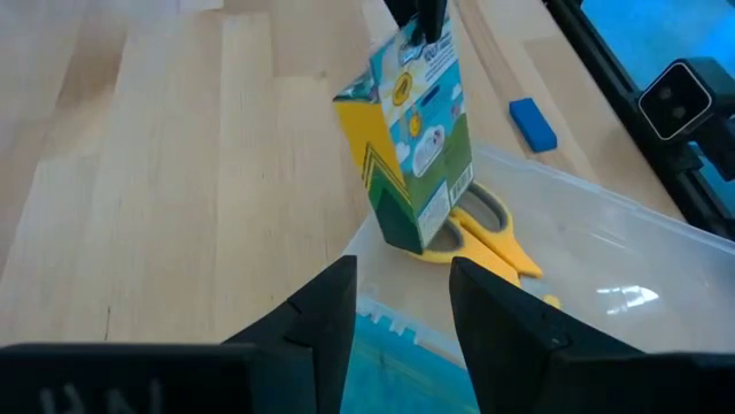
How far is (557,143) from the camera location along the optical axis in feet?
0.954

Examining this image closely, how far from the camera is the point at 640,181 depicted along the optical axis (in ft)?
0.913

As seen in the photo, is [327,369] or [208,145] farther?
[208,145]

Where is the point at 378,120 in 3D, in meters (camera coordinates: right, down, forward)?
(0.003, -0.039, 0.162)

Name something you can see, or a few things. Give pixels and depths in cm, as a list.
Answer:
- yellow-green crayon box (410, 137): 17.6 cm
- yellow-handled scissors (482, 239): 24.3 cm

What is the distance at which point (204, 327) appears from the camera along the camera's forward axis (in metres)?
0.228

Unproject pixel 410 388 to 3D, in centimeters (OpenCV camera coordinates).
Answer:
(2.2, 10.0, 21.0)

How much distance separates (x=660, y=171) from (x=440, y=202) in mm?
200

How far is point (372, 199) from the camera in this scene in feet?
0.654

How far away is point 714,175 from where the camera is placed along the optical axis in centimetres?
27.0

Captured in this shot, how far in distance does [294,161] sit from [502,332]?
240mm

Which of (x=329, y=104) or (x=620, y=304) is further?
(x=329, y=104)

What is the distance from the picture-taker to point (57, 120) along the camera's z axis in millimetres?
311

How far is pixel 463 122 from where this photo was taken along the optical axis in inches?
8.22

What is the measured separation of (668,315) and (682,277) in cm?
3.1

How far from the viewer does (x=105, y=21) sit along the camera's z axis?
1.234 ft

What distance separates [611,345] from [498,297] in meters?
0.022

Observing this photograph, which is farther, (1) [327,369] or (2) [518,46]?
(2) [518,46]
